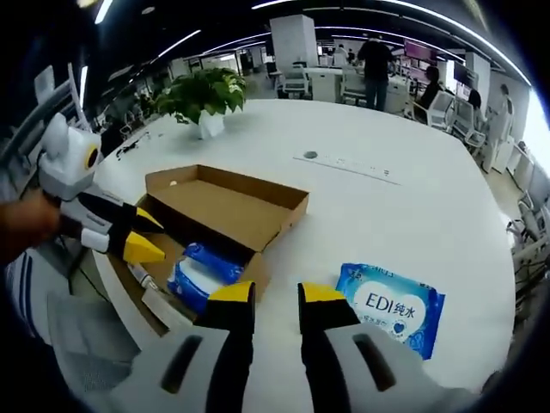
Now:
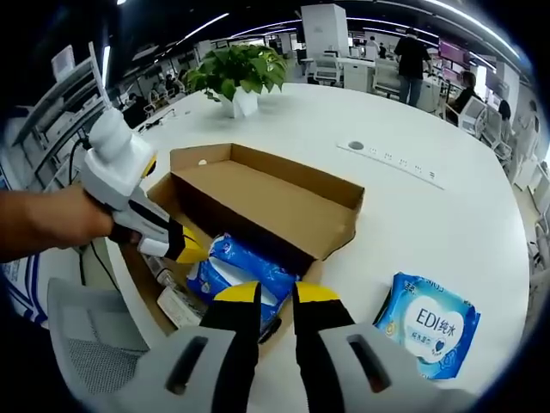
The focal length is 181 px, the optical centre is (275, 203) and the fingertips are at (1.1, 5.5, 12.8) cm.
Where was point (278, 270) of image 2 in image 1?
[238, 269]
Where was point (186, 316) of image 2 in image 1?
[170, 313]
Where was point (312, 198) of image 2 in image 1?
[262, 205]
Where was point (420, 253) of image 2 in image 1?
[370, 244]
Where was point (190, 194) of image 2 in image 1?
[164, 212]
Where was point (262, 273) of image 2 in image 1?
[227, 273]
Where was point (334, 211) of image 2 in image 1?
[281, 214]
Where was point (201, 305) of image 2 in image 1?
[179, 303]
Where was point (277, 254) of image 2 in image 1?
[233, 254]
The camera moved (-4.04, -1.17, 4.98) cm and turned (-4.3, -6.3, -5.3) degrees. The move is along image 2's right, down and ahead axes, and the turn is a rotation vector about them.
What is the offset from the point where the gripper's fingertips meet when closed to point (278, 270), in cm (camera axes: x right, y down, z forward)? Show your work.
Match in image 1: (238, 269)
Lens distortion: too large to triangulate
Depth ≈ 18.8 cm
Right of the camera ≈ 0.3 cm
Down from the camera ≈ 7.3 cm
Offset = (right, down, depth) - fingertips = (0.3, 7.3, 18.8) - (1.1, 5.5, 12.8) = (-0.8, 1.8, 6.0) cm
Between the fingers? no
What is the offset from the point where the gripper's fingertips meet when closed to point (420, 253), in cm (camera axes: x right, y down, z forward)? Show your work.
Match in image 1: (370, 244)
Lens distortion: too large to triangulate
Depth ≈ 20.9 cm
Right of the camera ≈ 22.8 cm
Down from the camera ≈ 7.9 cm
Offset = (right, down, depth) - fingertips = (22.8, 7.9, 20.9) - (1.1, 5.5, 12.8) = (21.7, 2.4, 8.1) cm
Between the fingers? no
